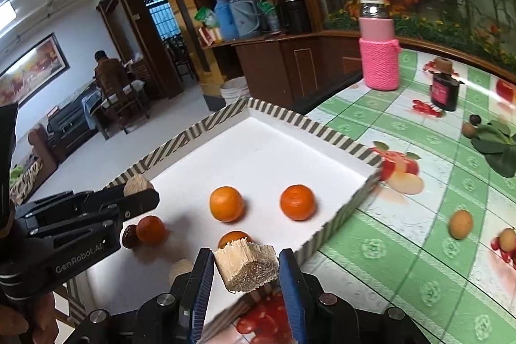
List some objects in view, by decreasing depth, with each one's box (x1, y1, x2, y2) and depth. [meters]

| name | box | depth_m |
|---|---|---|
| wooden chair | [163, 35, 197, 80] | 3.428 |
| black sofa | [47, 83, 97, 163] | 3.318 |
| wooden chair | [101, 88, 149, 135] | 2.759 |
| white bucket | [220, 77, 250, 105] | 1.756 |
| orange fruit | [136, 215, 167, 245] | 0.220 |
| orange fruit | [209, 186, 244, 223] | 0.212 |
| orange fruit | [280, 185, 316, 221] | 0.196 |
| orange fruit | [218, 231, 252, 249] | 0.183 |

